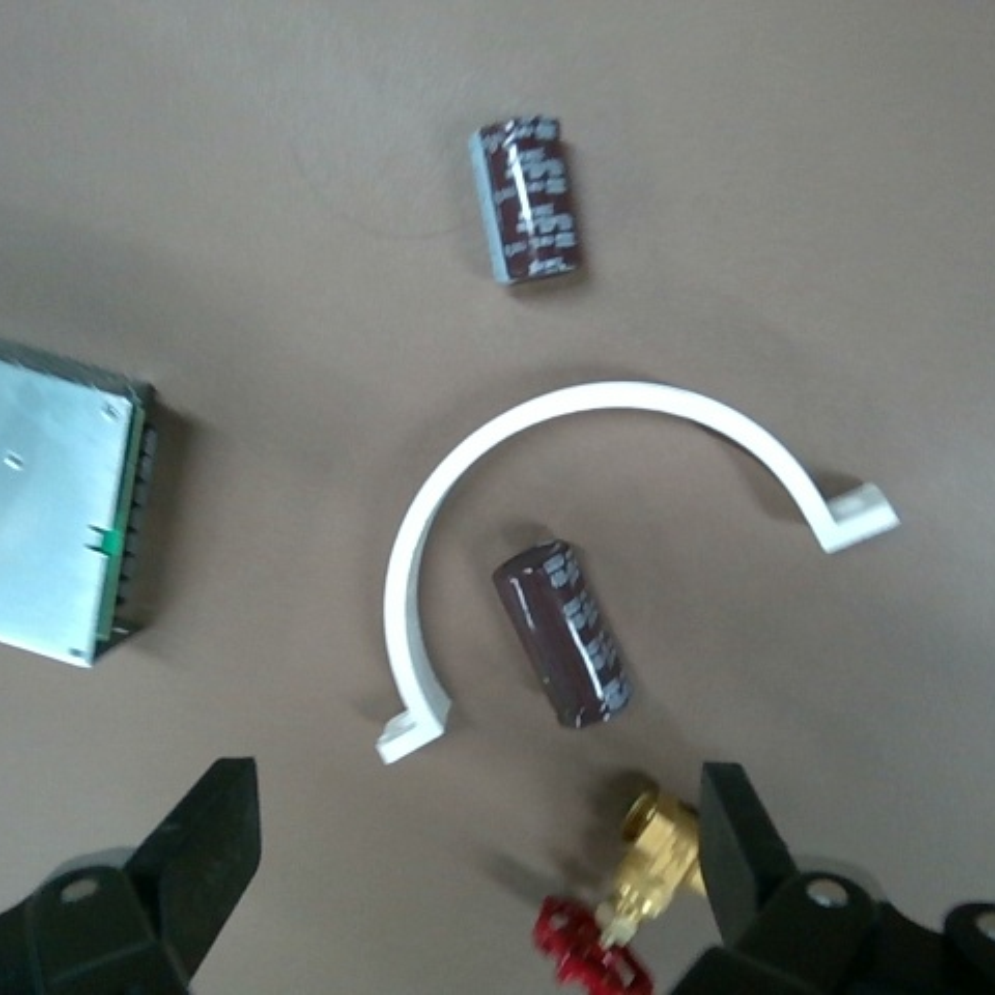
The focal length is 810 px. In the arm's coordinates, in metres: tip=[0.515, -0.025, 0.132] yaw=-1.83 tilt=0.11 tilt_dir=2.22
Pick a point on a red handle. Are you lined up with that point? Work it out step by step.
Red handle: at (566, 933)
Where the gripper would land: (521, 629)
Error right in the image ≈ 0.014 m
Error up in the image ≈ -0.119 m
Image right, in the arm's axes = (cos(yaw), sin(yaw)) = (cos(-1.83), sin(-1.83)) = (-0.256, -0.967)
Image up, in the arm's axes = (-sin(yaw), cos(yaw)) = (0.967, -0.256)
Move = error right · image right + error up · image up = 0.014 · (-0.256, -0.967) + (-0.119) · (0.967, -0.256) = (-0.119, 0.017) m
Goal = tip + move = (0.515, -0.025) + (-0.119, 0.017) = (0.396, -0.008) m
Distance to move = √((-0.119)² + 0.017²) = 0.120 m
Lined up (within 0.02 m)? 0.120 ≥ 0.02, so no
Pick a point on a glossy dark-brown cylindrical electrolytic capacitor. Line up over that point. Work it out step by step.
Glossy dark-brown cylindrical electrolytic capacitor: at (544, 589)
Where the gripper would land: (521, 629)
Error right in the image ≈ 0.008 m
Error up in the image ≈ 0.014 m
Image right, in the arm's axes = (cos(yaw), sin(yaw)) = (cos(-1.83), sin(-1.83)) = (-0.256, -0.967)
Image up, in the arm's axes = (-sin(yaw), cos(yaw)) = (0.967, -0.256)
Move = error right · image right + error up · image up = 0.008 · (-0.256, -0.967) + 0.014 · (0.967, -0.256) = (0.011, -0.011) m
Goal = tip + move = (0.515, -0.025) + (0.011, -0.011) = (0.526, -0.036) m
Distance to move = √(0.011² + (-0.011)²) = 0.016 m
Lined up before moving (within 0.02 m)? 0.016 < 0.02, so yes
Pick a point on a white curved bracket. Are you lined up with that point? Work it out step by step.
White curved bracket: at (846, 519)
Where the gripper would land: (521, 629)
Error right in the image ≈ 0.107 m
Error up in the image ≈ 0.039 m
Image right, in the arm's axes = (cos(yaw), sin(yaw)) = (cos(-1.83), sin(-1.83)) = (-0.256, -0.967)
Image up, in the arm's axes = (-sin(yaw), cos(yaw)) = (0.967, -0.256)
Move = error right · image right + error up · image up = 0.107 · (-0.256, -0.967) + 0.039 · (0.967, -0.256) = (0.010, -0.113) m
Goal = tip + move = (0.515, -0.025) + (0.010, -0.113) = (0.525, -0.138) m
Distance to move = √(0.010² + (-0.113)²) = 0.113 m
Lined up (within 0.02 m)? 0.113 ≥ 0.02, so no
